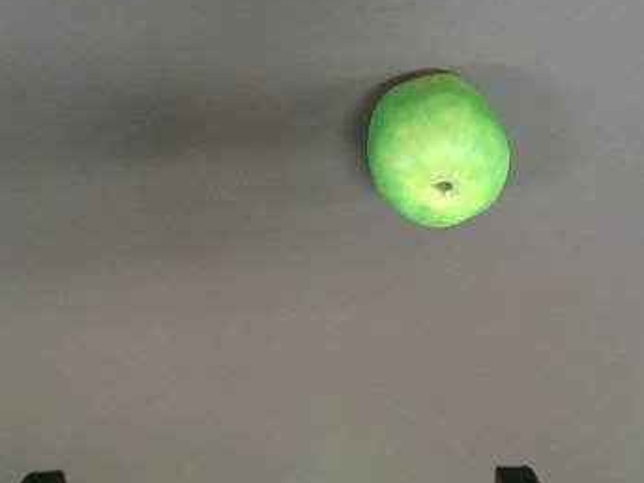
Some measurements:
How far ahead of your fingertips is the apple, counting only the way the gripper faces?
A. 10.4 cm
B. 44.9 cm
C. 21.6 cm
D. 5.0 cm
C

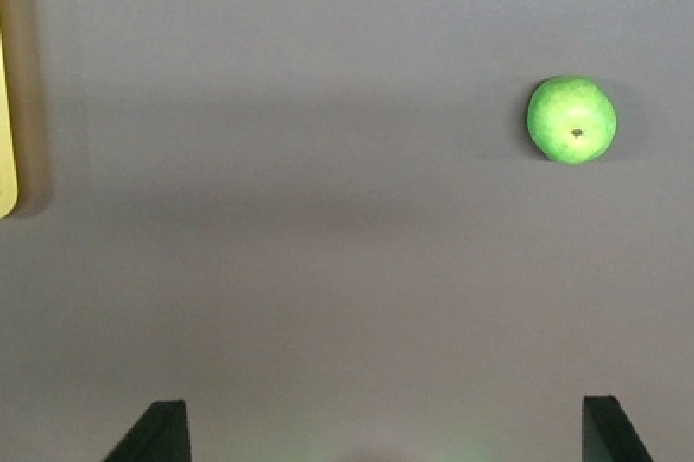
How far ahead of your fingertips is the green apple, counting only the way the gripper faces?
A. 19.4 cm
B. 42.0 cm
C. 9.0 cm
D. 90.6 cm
B

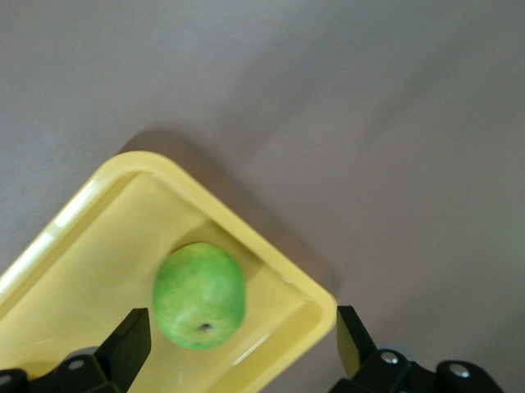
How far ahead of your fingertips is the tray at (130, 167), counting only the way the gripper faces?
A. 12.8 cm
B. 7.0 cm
B

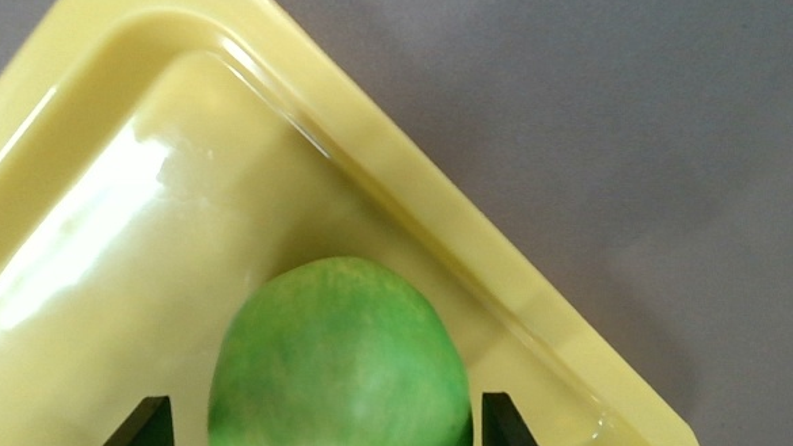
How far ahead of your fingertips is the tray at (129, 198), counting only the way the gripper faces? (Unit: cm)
1.6 cm.

